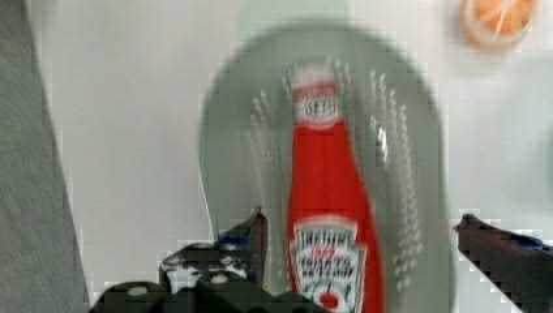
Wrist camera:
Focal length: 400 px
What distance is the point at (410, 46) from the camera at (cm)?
35.3
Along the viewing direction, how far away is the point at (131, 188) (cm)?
32.7
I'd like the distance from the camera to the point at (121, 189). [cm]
32.7
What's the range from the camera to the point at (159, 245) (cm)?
33.1
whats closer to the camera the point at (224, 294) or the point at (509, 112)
point at (224, 294)
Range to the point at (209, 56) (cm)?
33.6
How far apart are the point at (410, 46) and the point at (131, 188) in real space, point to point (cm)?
26.6
